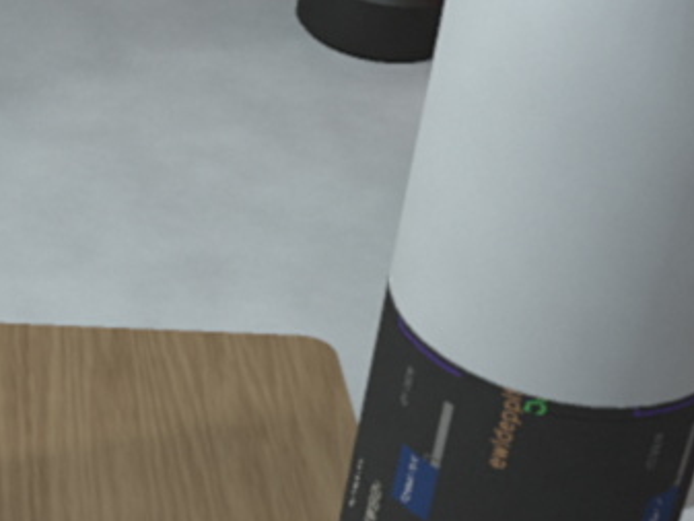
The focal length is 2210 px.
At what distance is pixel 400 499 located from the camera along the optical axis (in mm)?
563

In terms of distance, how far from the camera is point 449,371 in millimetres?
537

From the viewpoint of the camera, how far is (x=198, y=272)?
84.4 centimetres

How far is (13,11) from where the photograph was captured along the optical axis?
3.313 ft

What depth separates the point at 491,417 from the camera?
53.5cm

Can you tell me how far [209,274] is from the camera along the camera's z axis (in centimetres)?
84.4

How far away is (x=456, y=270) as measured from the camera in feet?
1.727

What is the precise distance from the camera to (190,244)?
2.826 ft

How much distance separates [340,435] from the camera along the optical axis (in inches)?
30.27
